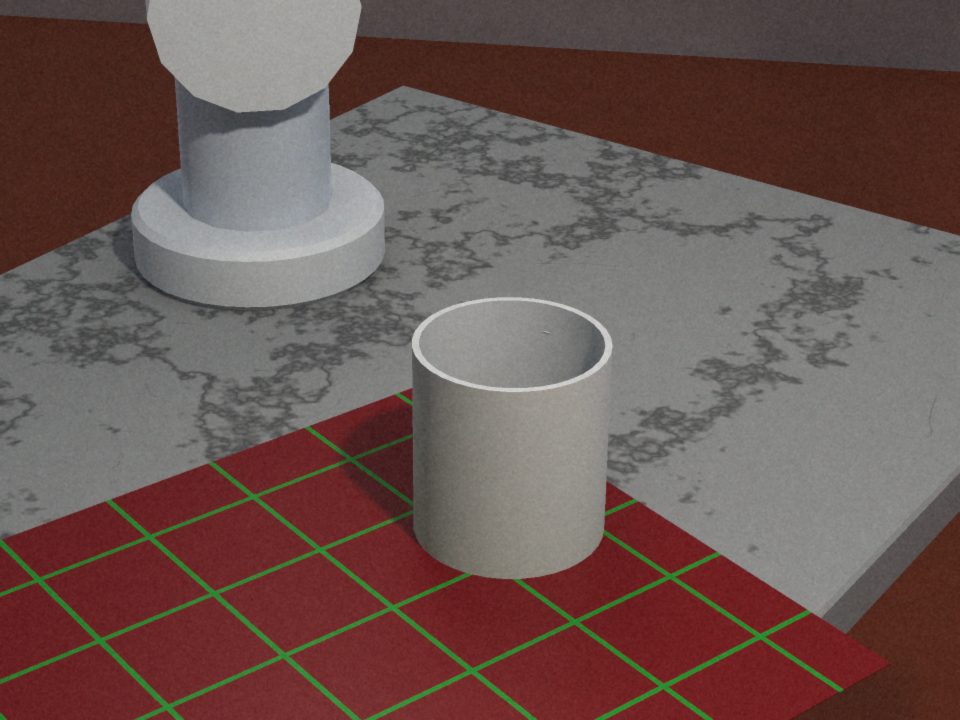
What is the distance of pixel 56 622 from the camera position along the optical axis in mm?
816

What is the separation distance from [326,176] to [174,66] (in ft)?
0.397

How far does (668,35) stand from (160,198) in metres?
3.058

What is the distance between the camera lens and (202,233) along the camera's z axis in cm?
106.8

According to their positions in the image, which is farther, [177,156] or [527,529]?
[177,156]

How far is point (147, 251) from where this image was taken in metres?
1.076

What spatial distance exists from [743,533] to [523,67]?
10.479 ft

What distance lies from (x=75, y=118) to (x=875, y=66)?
1.601m

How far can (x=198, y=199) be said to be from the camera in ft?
3.530

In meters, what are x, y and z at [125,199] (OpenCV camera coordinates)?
(-0.612, -0.277, 3.413)

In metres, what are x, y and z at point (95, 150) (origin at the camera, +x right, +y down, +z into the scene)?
(-0.700, -0.382, 3.603)

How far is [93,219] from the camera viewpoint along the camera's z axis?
10.956 ft

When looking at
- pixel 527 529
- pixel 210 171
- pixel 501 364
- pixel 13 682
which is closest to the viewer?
pixel 13 682

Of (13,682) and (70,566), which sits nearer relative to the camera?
(13,682)

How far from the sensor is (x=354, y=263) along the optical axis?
1.079 meters

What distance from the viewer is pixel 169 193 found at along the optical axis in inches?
43.89

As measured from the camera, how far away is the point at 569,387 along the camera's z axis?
2.654 ft

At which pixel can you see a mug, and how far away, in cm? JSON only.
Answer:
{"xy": [510, 446], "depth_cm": 81.5}
